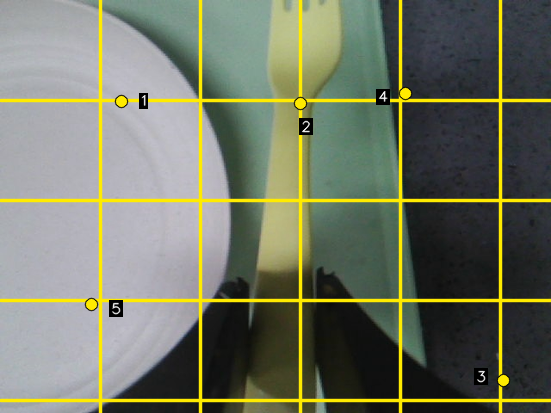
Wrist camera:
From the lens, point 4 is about 21 centimeters away.
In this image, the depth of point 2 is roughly 14 centimeters.
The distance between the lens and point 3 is 19 centimeters.
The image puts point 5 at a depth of 21 centimeters.
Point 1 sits 21 centimeters from the camera.
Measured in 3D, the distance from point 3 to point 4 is 14 centimeters.
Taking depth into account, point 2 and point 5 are 14 centimeters apart.
